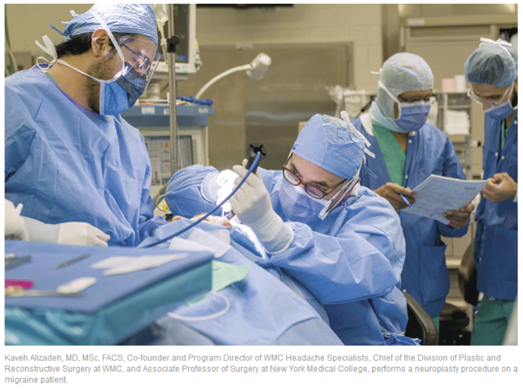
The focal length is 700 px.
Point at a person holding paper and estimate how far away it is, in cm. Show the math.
Pixel: (500, 189)
Endpoints: (496, 343), (498, 40)
Size in pixels = √((498 − 496)² + (343 − 40)²) = 303 px
Actual size ≈ 98.9 cm
Distance from the camera = focal length × actual size ÷ size in pixels = 700 × 98.9 ÷ 303 = 228.5 cm
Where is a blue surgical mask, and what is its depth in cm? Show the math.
Pixel: (112, 87)
Endpoints: (44, 36), (137, 98)
Size in pixels = √((137 − 44)² + (98 − 36)²) = 112 px
Actual size ≈ 25.9 cm
Distance from the camera = focal length × actual size ÷ size in pixels = 700 × 25.9 ÷ 112 = 161.9 cm
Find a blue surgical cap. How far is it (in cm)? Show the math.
Pixel: (115, 20)
Endpoints: (55, 28), (156, 19)
Size in pixels = √((156 − 55)² + (28 − 19)²) = 101 px
Actual size ≈ 22.9 cm
Distance from the camera = focal length × actual size ÷ size in pixels = 700 × 22.9 ÷ 101 = 158.7 cm
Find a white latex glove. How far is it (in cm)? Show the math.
Pixel: (259, 212)
Endpoints: (233, 167), (281, 251)
Size in pixels = √((281 − 233)² + (251 − 167)²) = 97 px
Actual size ≈ 20.6 cm
Distance from the camera = focal length × actual size ÷ size in pixels = 700 × 20.6 ÷ 97 = 148.7 cm
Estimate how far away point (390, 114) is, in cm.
241.2
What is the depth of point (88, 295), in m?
1.01
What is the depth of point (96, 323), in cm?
99.6
